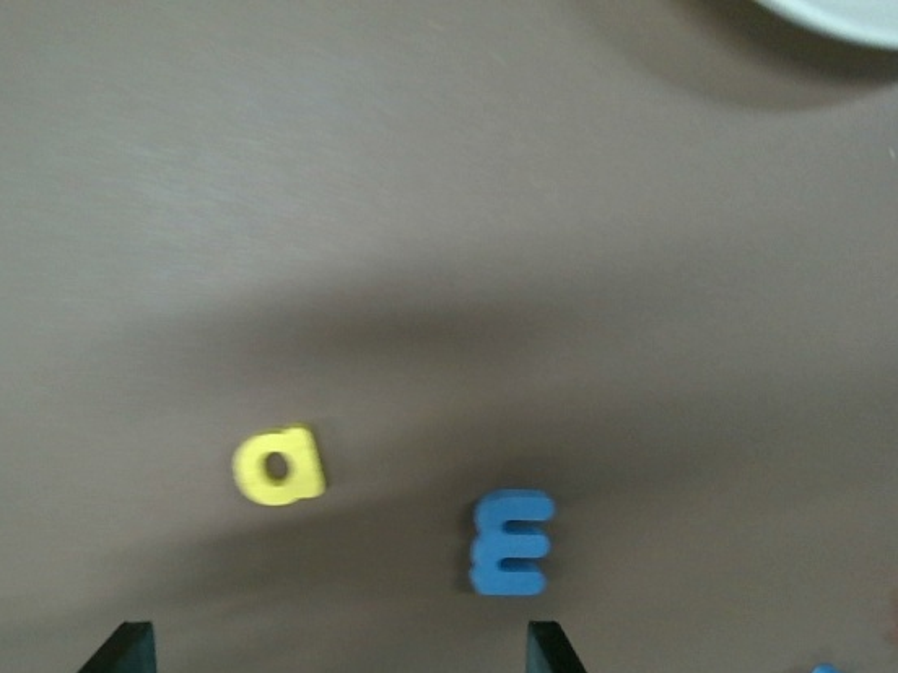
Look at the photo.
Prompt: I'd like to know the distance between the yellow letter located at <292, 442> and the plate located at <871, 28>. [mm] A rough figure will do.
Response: Somewhere around 203 mm.

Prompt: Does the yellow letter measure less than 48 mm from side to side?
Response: yes

